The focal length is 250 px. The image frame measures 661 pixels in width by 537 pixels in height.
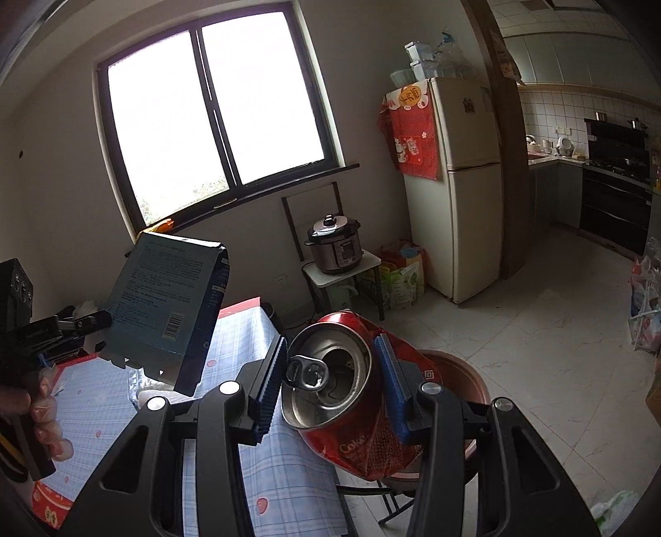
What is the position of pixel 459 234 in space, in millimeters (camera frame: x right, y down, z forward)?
(717, -227, 1261)

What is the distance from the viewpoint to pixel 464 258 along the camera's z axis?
1.348 meters

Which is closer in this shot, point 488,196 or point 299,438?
point 299,438

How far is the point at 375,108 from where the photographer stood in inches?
55.91

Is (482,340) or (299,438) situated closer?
(299,438)

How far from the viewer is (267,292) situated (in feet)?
5.442

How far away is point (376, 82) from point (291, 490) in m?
1.970

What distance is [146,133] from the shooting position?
3.546 ft

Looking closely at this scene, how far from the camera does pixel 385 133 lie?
4.658ft

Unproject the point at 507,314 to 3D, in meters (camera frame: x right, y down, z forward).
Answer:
(1.116, 0.247, 1.298)

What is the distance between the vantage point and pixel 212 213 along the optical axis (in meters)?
1.308

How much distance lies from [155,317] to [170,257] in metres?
0.071

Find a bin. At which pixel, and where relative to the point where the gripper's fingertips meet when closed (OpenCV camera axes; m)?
[459, 376], offset (0.241, 0.152, 0.273)

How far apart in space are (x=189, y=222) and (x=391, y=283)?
1.265 m

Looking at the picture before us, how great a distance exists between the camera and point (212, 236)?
137.6 cm

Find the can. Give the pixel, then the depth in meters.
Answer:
[343,397], 0.104 meters

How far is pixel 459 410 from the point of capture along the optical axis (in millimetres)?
62

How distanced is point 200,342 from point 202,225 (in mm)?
1320

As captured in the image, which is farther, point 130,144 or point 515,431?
point 130,144
